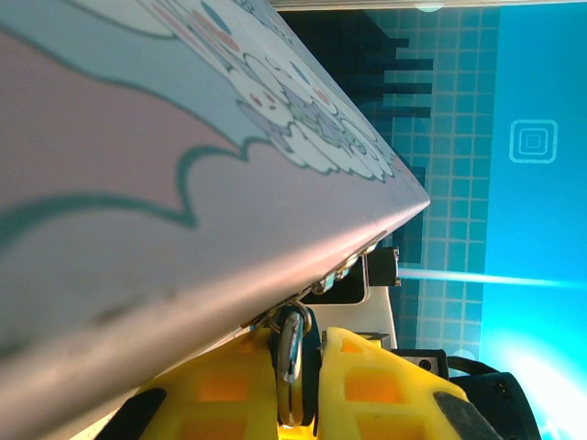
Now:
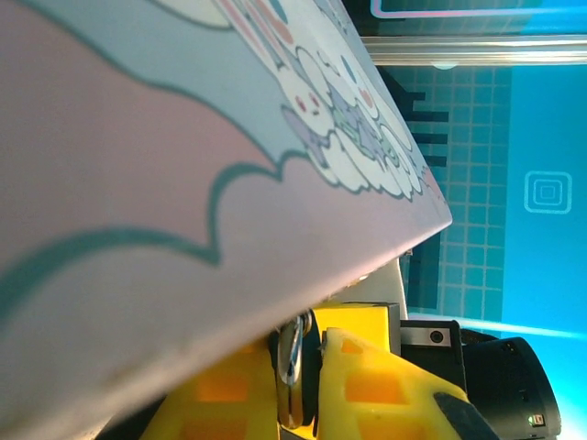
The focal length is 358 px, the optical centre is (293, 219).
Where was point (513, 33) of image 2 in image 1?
out of view
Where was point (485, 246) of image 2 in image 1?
[469, 198]
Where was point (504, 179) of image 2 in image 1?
[490, 129]
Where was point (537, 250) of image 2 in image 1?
[521, 201]
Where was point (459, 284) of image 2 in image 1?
[444, 238]
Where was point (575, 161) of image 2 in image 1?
[562, 108]
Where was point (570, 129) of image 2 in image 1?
[559, 74]
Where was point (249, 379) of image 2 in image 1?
on the gripper
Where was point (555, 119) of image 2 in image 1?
[543, 63]
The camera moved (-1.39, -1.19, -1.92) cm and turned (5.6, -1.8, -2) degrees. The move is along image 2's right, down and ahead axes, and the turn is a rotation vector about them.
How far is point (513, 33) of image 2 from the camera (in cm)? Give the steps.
Same point in image 1: out of view, so can't triangulate
Estimated depth ≈ 63.2 cm
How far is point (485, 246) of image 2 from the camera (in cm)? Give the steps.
Same point in image 1: (469, 198)
Lens distortion: small
With the camera's turn undone = (469, 198) rotated by (-5.6, 1.8, 2) degrees = (483, 239)
Parallax in y = 239 − 246 = -7 px, too small to triangulate
Estimated depth ≈ 63.9 cm
